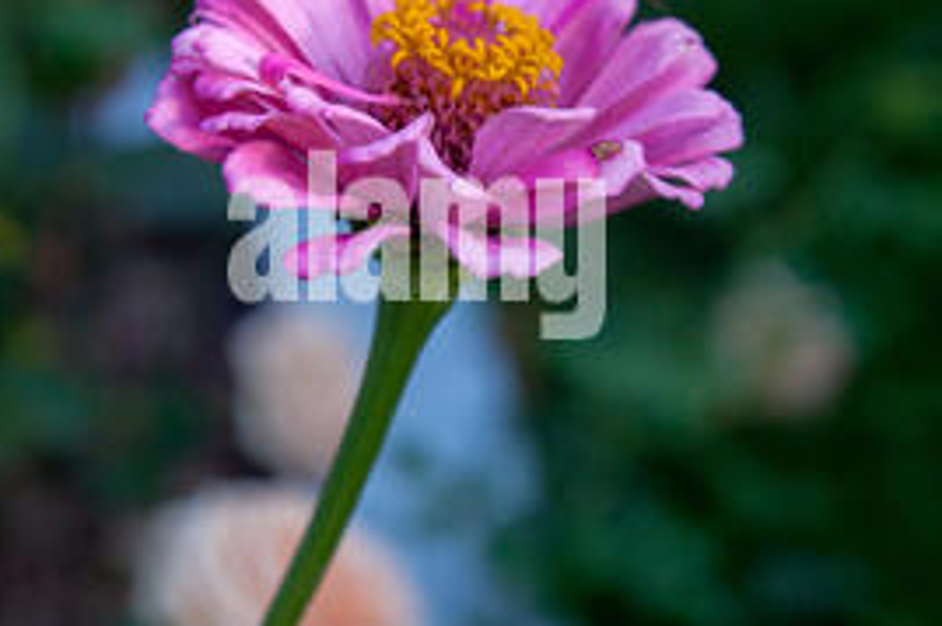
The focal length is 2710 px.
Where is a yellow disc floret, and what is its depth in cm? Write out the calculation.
Location: (463, 61)
Edges: (372, 36), (558, 78)
Apparent size = sqrt((558 - 372)^2 + (78 - 36)^2) = 191 px
True size ≈ 2.4 cm
Depth = focal length * true size / apparent size = 2710 * 2.4 / 191 = 34.1 cm
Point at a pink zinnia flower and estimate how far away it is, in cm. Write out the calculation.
Location: (442, 89)
Edges: (169, 68), (737, 117)
Apparent size = sqrt((737 - 169)^2 + (117 - 68)^2) = 570 px
True size ≈ 7.1 cm
Depth = focal length * true size / apparent size = 2710 * 7.1 / 570 = 33.8 cm
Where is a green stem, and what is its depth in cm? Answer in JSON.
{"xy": [309, 557], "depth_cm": 33.2}
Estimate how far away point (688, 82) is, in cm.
33.2
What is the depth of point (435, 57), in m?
0.34
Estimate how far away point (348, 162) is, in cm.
31.6
